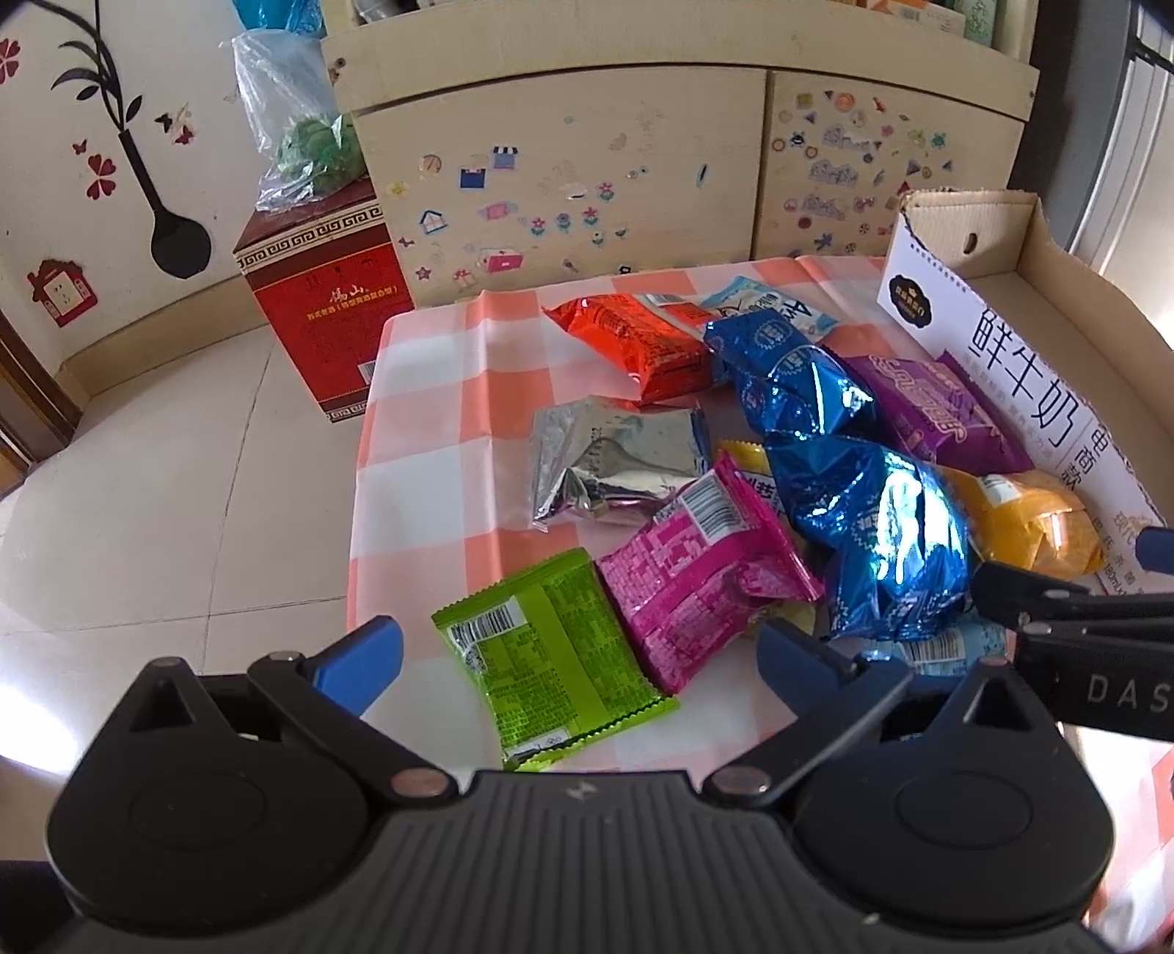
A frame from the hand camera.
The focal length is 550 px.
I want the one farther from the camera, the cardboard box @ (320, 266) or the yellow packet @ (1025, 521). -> cardboard box
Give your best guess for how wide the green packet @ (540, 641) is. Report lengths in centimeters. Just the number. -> 5.8
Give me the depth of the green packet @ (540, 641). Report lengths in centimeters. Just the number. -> 20.6
